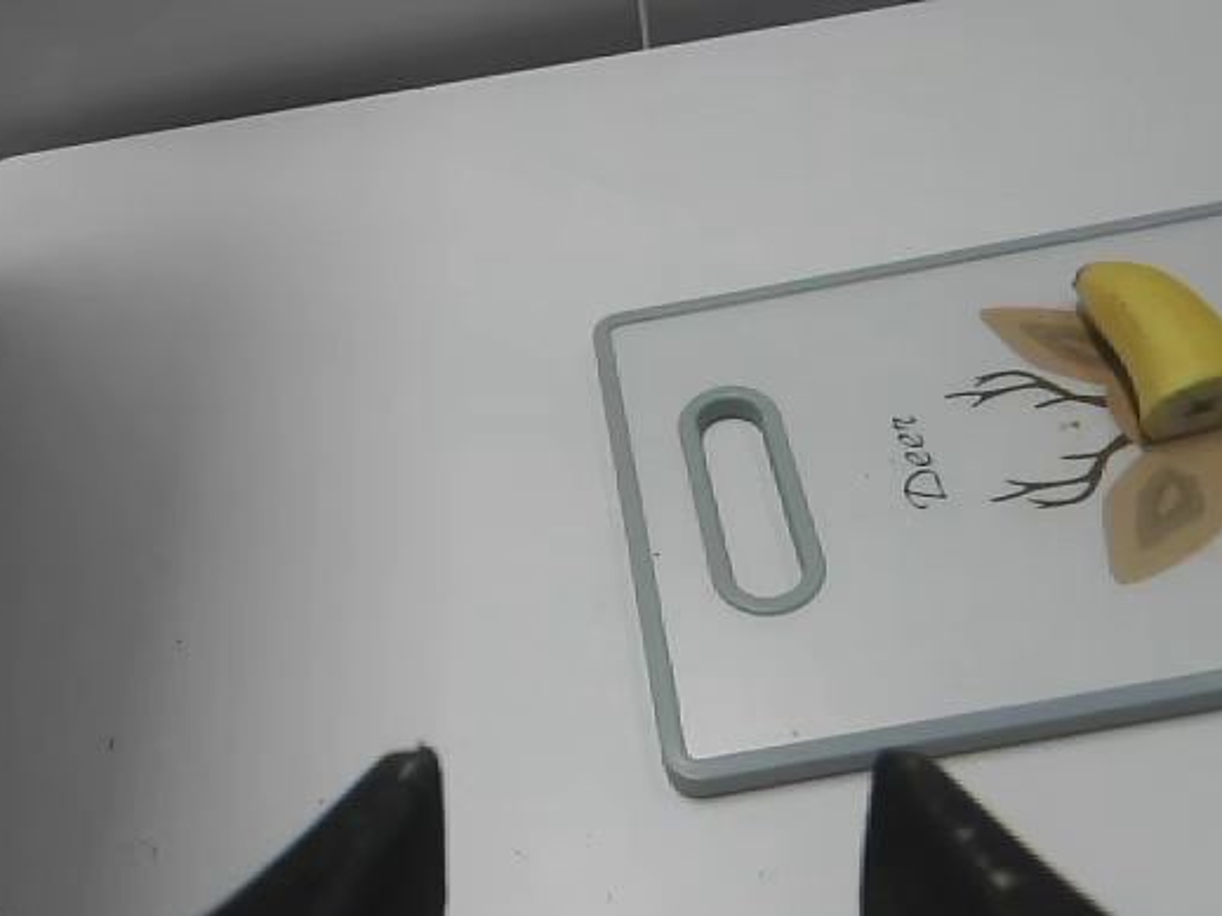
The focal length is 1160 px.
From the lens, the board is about 15in away.
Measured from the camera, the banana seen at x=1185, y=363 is 16in away.
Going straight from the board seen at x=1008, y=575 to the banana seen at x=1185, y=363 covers 4in.
